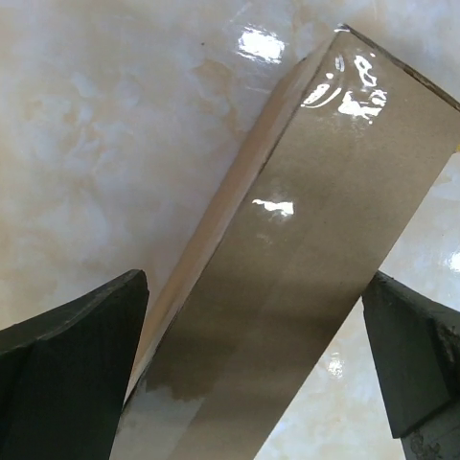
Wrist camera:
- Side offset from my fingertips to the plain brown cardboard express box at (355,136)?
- 30mm to the right
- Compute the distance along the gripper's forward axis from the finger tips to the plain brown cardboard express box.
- 12mm
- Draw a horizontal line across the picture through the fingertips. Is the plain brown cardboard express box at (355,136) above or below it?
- above
